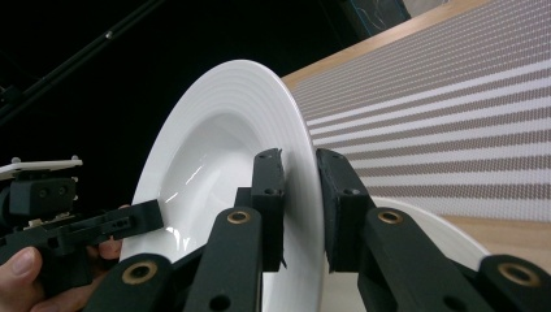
**How far apart are the point at (x=542, y=104) and the point at (x=178, y=65) in real space, point to point?**
1.29 meters

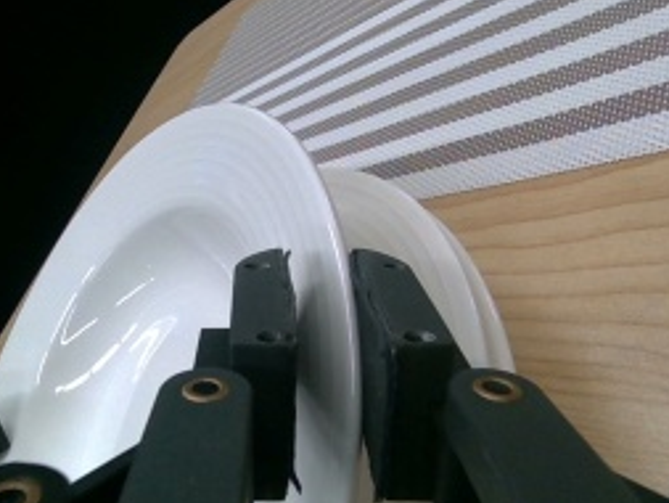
**How far apart are the point at (x=331, y=93) and the point at (x=429, y=239) in real space, point to point?**
0.19 meters

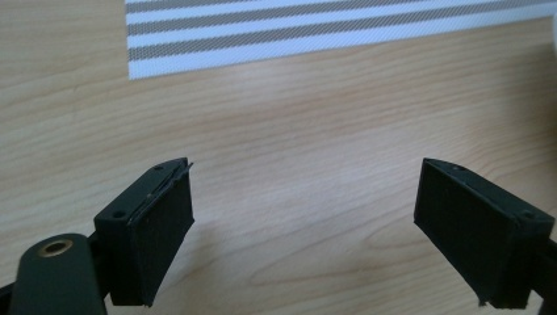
**How far apart are the point at (x=248, y=108) and the point at (x=497, y=281) in real space, point to point?**
0.12 meters

